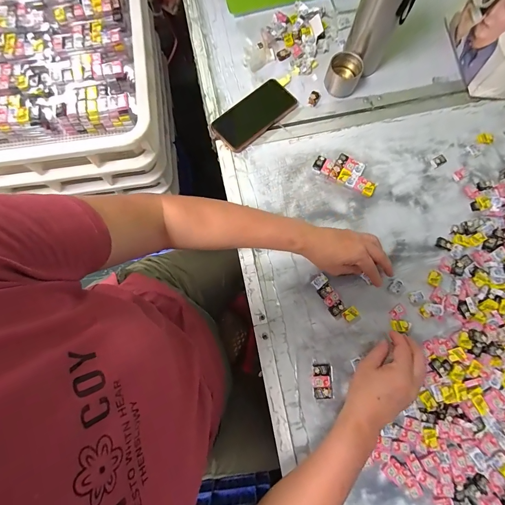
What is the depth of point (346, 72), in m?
0.533
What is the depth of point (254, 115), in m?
0.555
